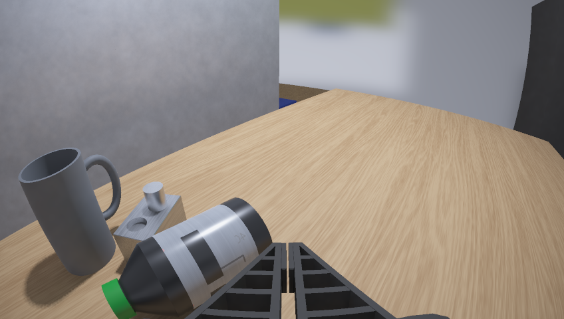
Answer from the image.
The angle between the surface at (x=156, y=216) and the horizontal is 0°.
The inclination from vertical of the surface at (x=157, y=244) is 88°.
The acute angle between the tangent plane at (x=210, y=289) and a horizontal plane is 90°.
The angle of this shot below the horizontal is 27°.
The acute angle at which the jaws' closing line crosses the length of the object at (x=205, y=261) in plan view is 45°.
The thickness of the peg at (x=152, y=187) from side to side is 20 mm.
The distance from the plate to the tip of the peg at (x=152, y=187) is 21 mm.
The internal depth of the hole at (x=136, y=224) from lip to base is 6 mm.
